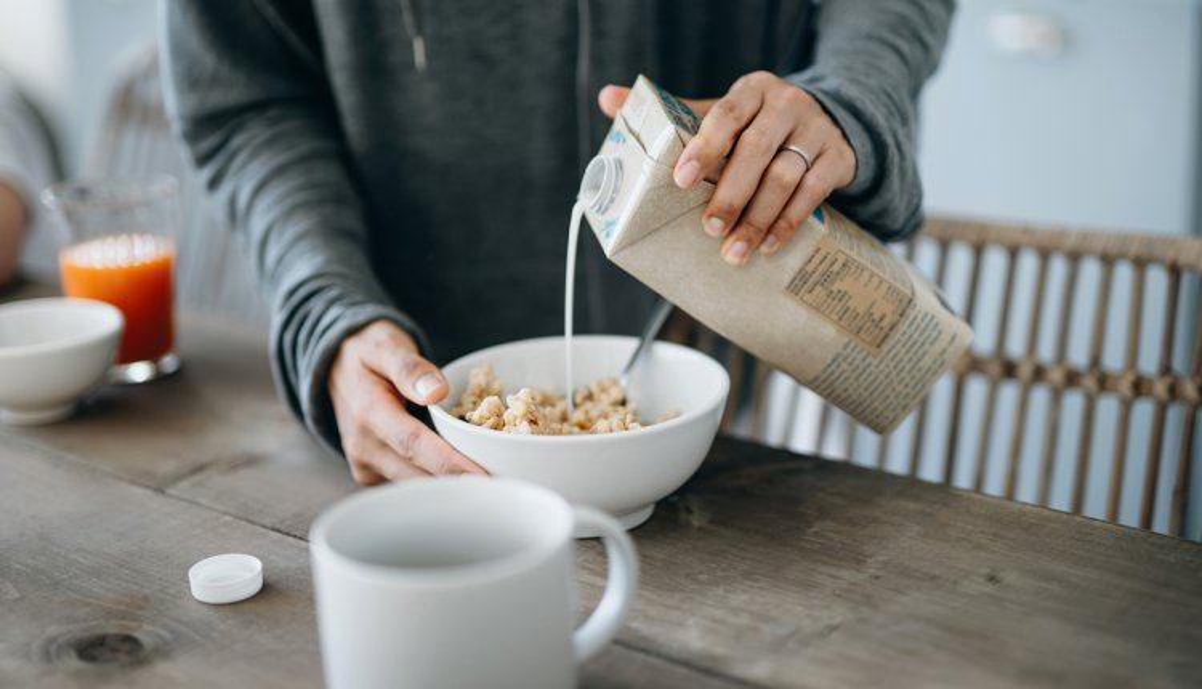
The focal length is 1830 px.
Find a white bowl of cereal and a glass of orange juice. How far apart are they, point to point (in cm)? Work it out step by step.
White bowl of cereal: pixel (590, 457), depth ~ 82.4 cm
Glass of orange juice: pixel (124, 261), depth ~ 115.8 cm
Gap across the image ~ 31.5 cm
Depth gap = 115.8 - 82.4 = 33.4 cm
Distance = sqrt(gap across the image**2 + depth gap**2) = sqrt(31.5**2 + 33.4**2) = 45.9 cm
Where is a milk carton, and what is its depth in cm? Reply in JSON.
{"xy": [779, 292], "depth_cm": 86.4}
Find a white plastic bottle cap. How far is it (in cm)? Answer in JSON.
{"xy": [226, 577], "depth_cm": 83.7}
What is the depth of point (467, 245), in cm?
120.4
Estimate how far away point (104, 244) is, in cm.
117.9
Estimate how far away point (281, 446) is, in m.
1.01
